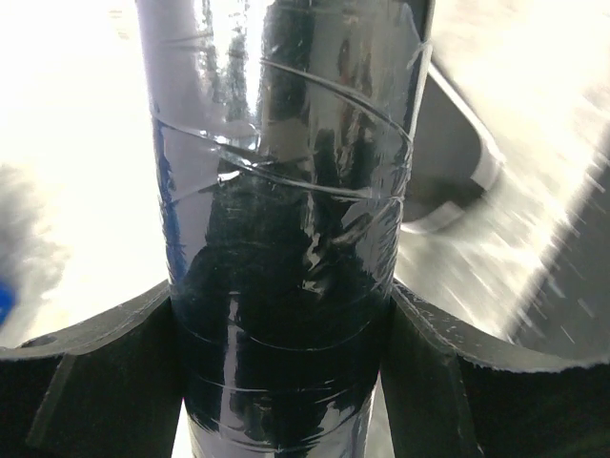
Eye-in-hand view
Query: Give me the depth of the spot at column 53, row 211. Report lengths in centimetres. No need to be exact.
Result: 47 centimetres
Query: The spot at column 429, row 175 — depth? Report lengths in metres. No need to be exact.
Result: 0.29 metres
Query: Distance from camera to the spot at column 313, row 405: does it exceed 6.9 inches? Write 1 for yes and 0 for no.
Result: 0
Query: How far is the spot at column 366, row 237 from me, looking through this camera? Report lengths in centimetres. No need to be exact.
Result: 9 centimetres
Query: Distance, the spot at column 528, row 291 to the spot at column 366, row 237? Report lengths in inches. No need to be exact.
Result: 10 inches
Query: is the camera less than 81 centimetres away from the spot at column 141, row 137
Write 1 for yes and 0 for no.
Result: 1
